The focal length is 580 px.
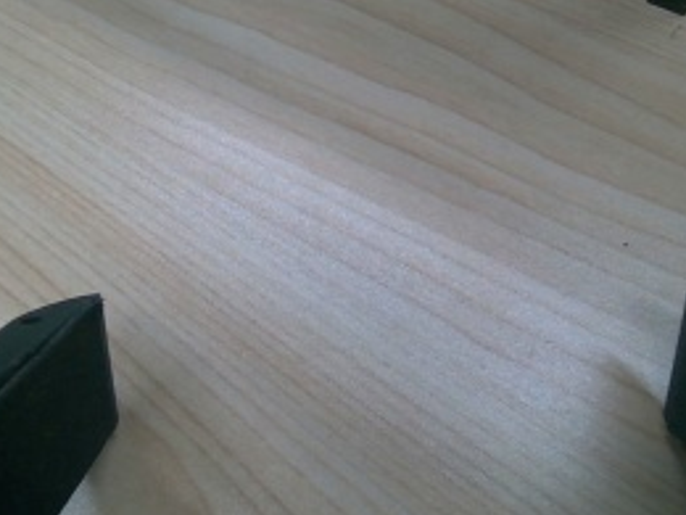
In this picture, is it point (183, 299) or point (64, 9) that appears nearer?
point (183, 299)

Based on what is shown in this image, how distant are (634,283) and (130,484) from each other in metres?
0.10

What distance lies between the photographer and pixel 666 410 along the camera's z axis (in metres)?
0.10

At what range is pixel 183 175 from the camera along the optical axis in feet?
0.39

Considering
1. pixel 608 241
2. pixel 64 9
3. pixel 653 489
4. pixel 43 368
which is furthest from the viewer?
pixel 64 9

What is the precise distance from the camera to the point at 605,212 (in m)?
0.12

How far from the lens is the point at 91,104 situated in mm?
127

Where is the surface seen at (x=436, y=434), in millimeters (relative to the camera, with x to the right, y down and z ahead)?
(15, 29, 94)

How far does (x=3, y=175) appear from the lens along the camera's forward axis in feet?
0.39

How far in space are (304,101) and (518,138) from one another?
4.7 cm

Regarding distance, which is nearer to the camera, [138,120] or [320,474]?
[320,474]

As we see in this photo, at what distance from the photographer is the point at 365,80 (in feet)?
0.43

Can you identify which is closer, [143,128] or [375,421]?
[375,421]

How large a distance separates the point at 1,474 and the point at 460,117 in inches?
4.17

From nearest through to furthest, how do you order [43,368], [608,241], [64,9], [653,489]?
[43,368] → [653,489] → [608,241] → [64,9]

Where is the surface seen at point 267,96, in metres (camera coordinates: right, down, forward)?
(-0.017, -0.036, 0.129)

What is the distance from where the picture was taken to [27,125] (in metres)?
0.12

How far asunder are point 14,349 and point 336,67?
9.5 centimetres

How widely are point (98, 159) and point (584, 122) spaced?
10.4 centimetres

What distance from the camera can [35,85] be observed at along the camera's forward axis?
13.0 cm

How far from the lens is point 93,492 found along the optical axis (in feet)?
0.29

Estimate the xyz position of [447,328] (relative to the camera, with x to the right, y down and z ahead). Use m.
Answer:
(0.019, 0.013, 0.103)

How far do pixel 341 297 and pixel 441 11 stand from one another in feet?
0.27
